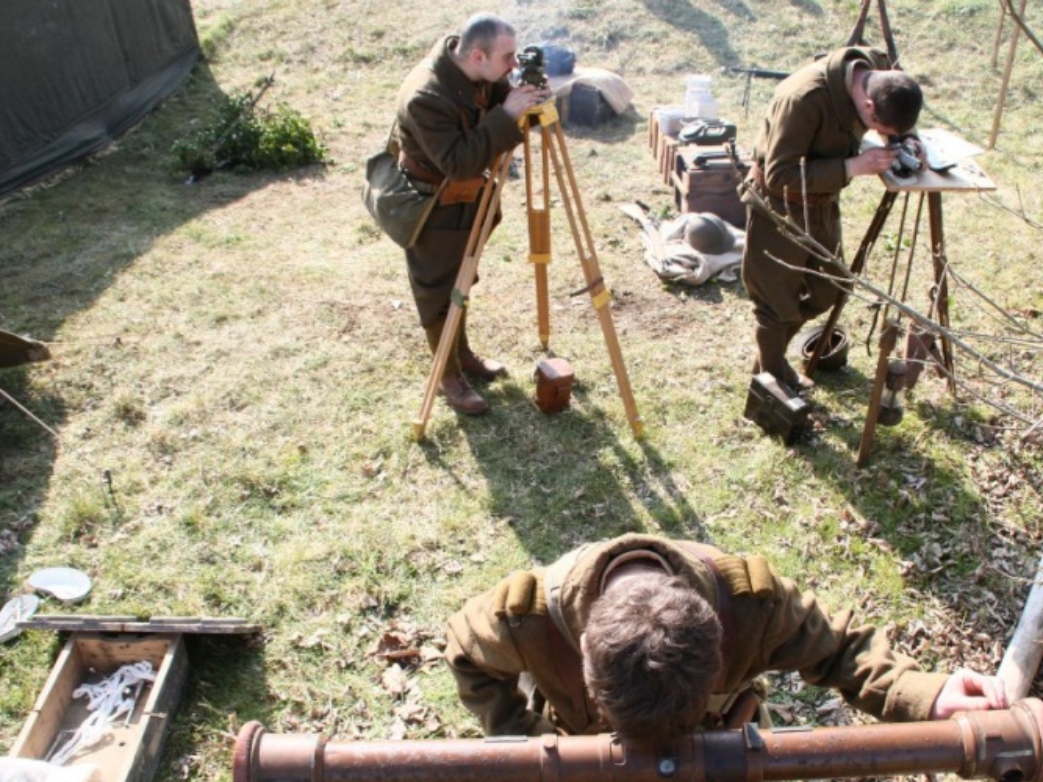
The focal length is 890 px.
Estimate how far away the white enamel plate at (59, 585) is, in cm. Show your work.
Edges: (31, 573), (90, 593)
True size ≈ 33.0 cm
Size in pixels = √((90 − 31)² + (593 − 573)²) = 62 px
Distance = focal length × true size / size in pixels = 890 × 33.0 / 62 = 473.7 cm
